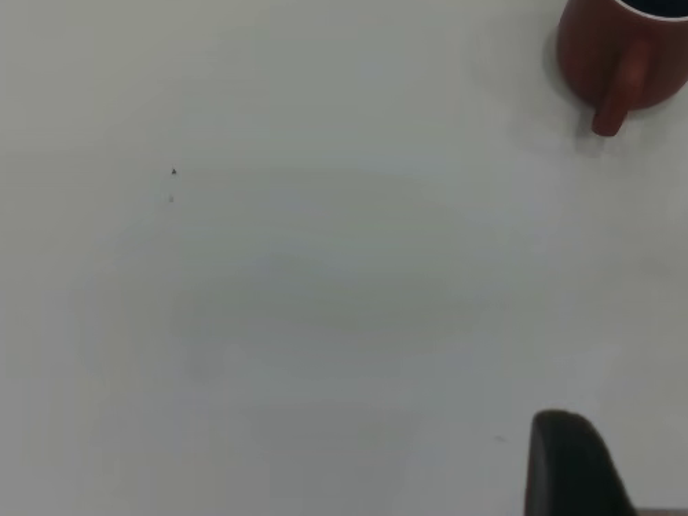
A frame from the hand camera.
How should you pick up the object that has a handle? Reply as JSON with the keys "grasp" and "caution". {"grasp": "Close the gripper firmly but gently on the handle or the rim", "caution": "Keep it upright and move slowly in case there is something inside"}
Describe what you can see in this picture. A reddish-brown mug sits at the top right of a mostly bare, pale surface, with a dark, rounded shape, probably part of the gripper, at the bottom right.
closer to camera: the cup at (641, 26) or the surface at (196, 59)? the cup at (641, 26)
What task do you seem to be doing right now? I may be reaching for a mug, but one image isn't enough to be sure.
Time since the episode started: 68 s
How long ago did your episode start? 68 seconds ago
